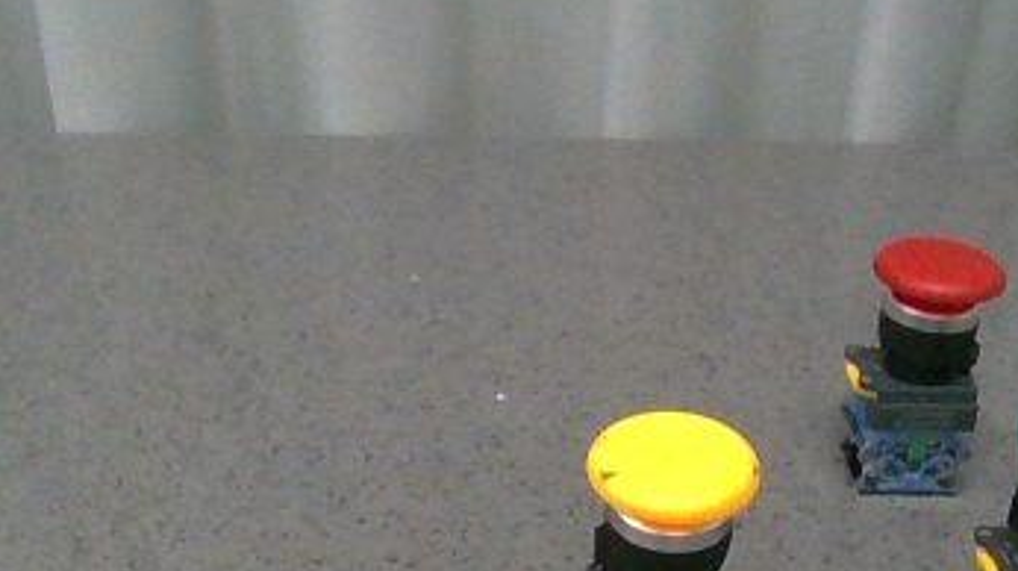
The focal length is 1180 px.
Any idea how wide the red-capped button is? Answer in a sentence.
Width-wise, the red-capped button comes in at 36 mm.
Determine whether the yellow cap seen at (669, 469) is narrower than 90 mm. (yes/no)
yes
need distance the yellow cap seen at (669, 469) to the red-capped button seen at (937, 272)
Answer in a sentence.
The 3D distance between the yellow cap seen at (669, 469) and the red-capped button seen at (937, 272) comes to 134 mm.
Camera-to-red-capped button range? Answer in a sentence.
The range from the camera to the red-capped button is 344 mm.
